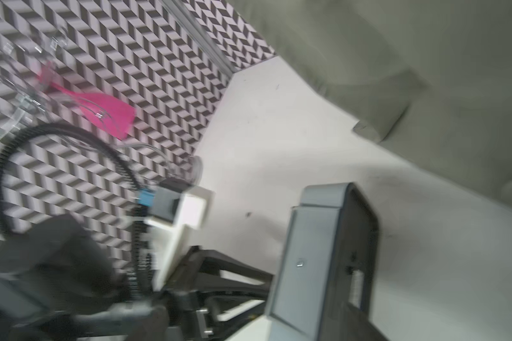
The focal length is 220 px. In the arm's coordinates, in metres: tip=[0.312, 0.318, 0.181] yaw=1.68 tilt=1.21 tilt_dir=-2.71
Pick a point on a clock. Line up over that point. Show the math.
Clock: at (309, 276)
Going straight down, the gripper lands at: (309, 329)
Error right in the image: about 0.006 m
Error up in the image: about 0.031 m
Image right, in the arm's axes = (cos(yaw), sin(yaw)) = (cos(1.68), sin(1.68)) = (-0.109, 0.994)
Image up, in the arm's axes = (-sin(yaw), cos(yaw)) = (-0.994, -0.109)
Move = error right * image right + error up * image up = 0.006 * (-0.109, 0.994) + 0.031 * (-0.994, -0.109) = (-0.031, 0.003) m
New position = tip + move = (0.312, 0.318) + (-0.031, 0.003) = (0.281, 0.321) m
Length of the move = sqrt((-0.031)^2 + 0.003^2) = 0.031 m
Lined up before moving (within 0.02 m)? 0.031 >= 0.02, so no
